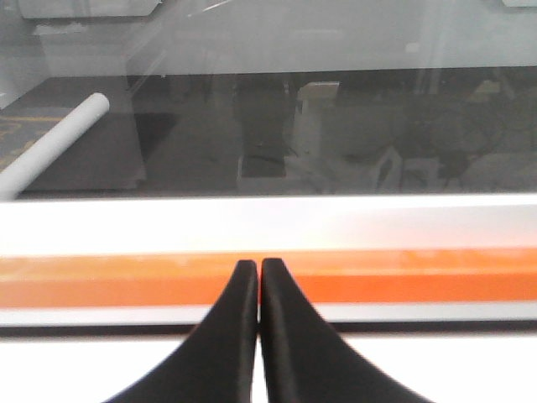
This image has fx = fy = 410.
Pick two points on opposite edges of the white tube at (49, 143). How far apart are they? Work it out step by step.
Physical span ≈ 3.3 cm
Edges: (43, 137), (59, 155)
Apparent span = √((59 - 43)² + (155 - 137)²) = 24 px
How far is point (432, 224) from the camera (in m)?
0.247
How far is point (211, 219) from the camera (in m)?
0.247
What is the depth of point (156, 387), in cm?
6.1
